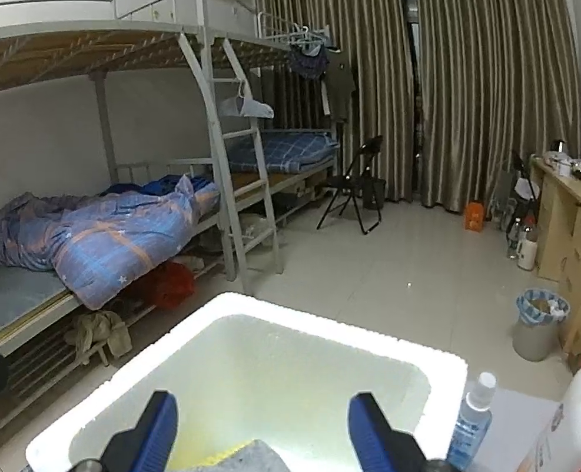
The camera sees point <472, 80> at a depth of 289.3 cm.
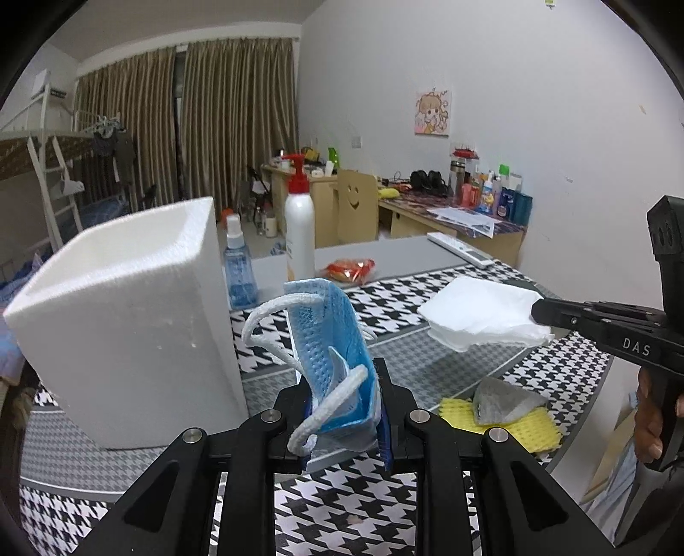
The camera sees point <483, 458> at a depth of 6.1 cm.
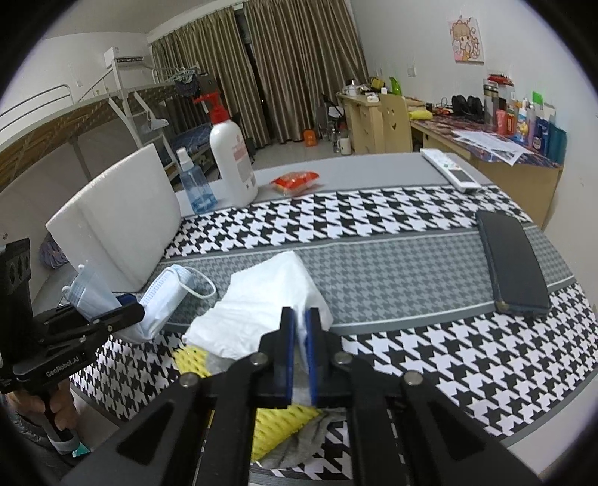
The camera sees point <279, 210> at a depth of 34.1 cm.
